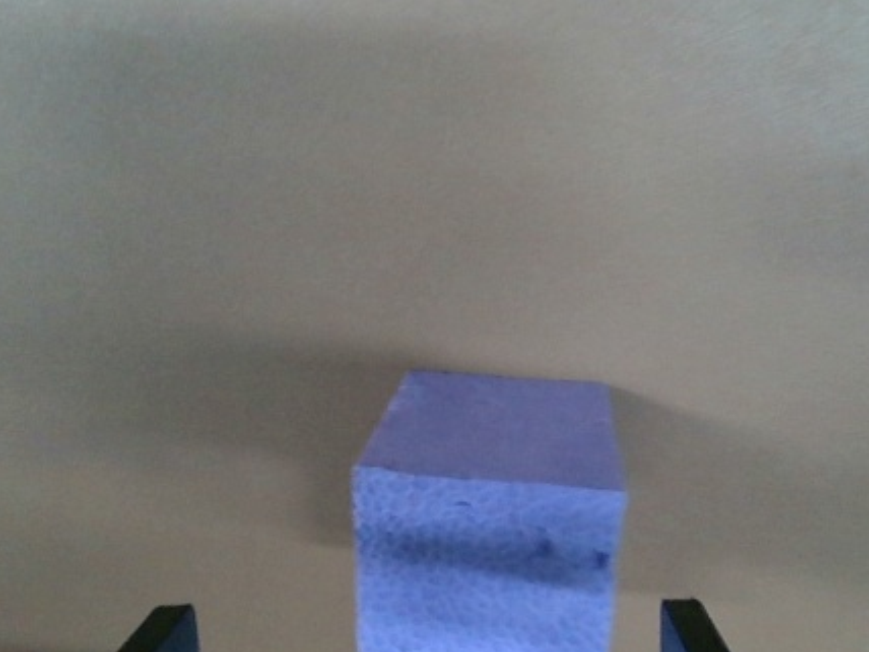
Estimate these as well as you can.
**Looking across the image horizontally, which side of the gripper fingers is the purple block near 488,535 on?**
right

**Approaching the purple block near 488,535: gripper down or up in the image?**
up

